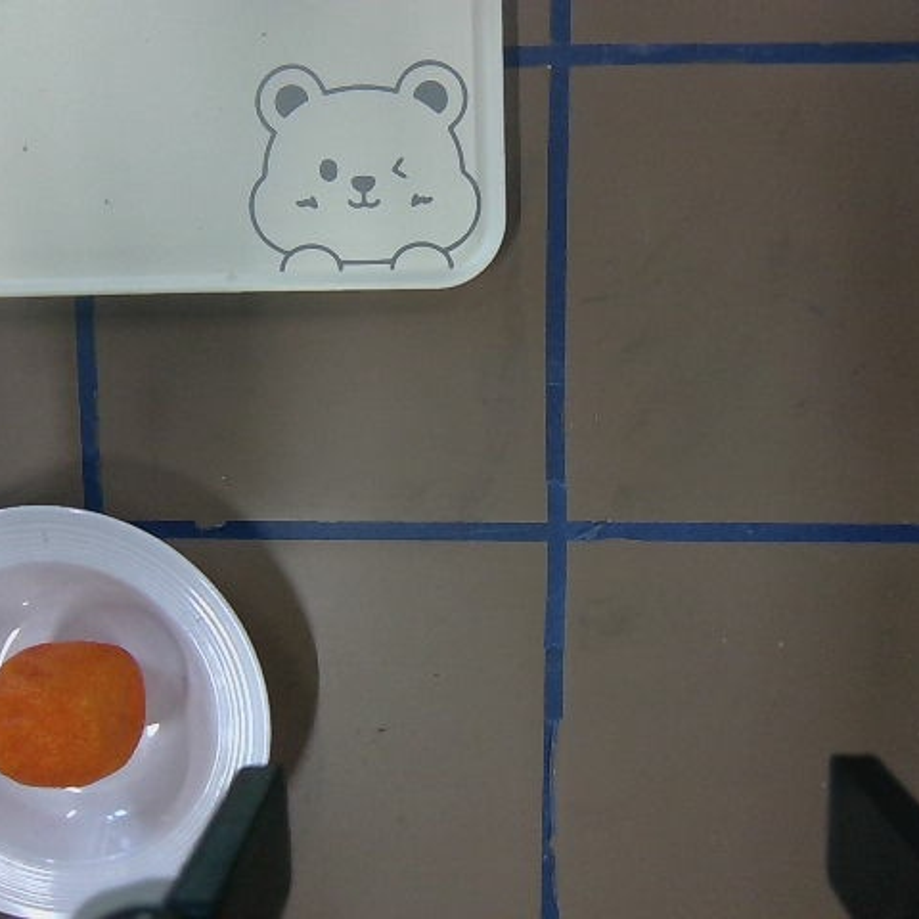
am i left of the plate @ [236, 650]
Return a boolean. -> false
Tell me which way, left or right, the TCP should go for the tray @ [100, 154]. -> Left, as far as I can tell.
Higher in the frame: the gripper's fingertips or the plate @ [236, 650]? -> In the frame, the plate @ [236, 650] appears higher than the gripper's fingertips.
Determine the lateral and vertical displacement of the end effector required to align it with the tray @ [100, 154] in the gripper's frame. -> The in-plane displacement from the gripper axis to the tray @ [100, 154] amounts to 20.8 cm to the left and 17.9 cm up.
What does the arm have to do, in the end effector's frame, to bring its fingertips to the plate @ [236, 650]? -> You'd move 13.9 cm to the left, 7.0 cm down and 28.2 cm forward.
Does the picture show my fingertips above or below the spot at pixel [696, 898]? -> In the picture, the fingertips are above the spot at pixel [696, 898].
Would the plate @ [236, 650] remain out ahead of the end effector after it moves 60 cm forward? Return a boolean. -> false
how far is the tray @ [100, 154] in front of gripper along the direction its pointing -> Estimated 31.0 cm.
